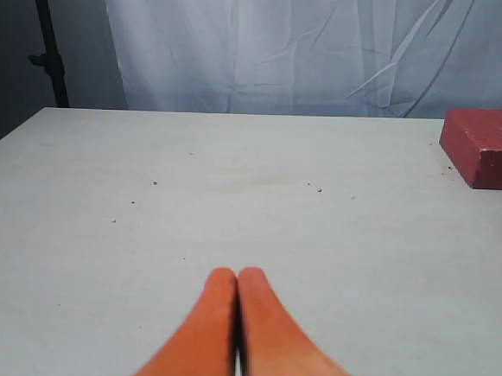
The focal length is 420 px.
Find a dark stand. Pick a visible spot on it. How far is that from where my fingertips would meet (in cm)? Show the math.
Where the fingertips would meet: at (238, 301), depth ≈ 12.0 cm
Dark stand: at (50, 53), depth ≈ 70.6 cm
Ahead = object depth - fingertip depth = 70.6 - 12.0 = 58.6 cm
Right of the fingertips ≈ -30.1 cm
Down from the fingertips ≈ -25.4 cm
Distance = √(ahead² + right² + down²) = √(58.6² + (-30.1)² + (-25.4)²) = 70.6 cm
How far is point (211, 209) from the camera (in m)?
0.47
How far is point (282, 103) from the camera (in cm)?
71.3
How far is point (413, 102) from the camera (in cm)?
67.7
